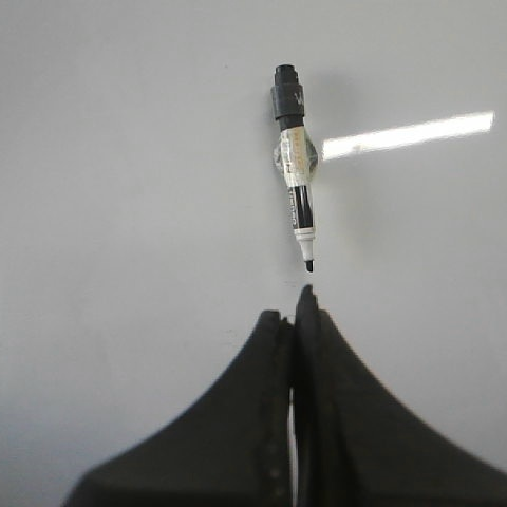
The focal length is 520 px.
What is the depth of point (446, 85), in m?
0.362
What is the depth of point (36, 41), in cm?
35.9
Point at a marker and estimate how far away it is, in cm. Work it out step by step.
Location: (294, 152)
Opposite edges: (291, 65), (300, 248)
Apparent size = sqrt((300 - 291)^2 + (248 - 65)^2) = 183 px
Real size: about 12.0 cm
Distance = focal length * real size / apparent size = 520 * 12.0 / 183 = 34.1 cm
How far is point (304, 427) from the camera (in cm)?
10.0
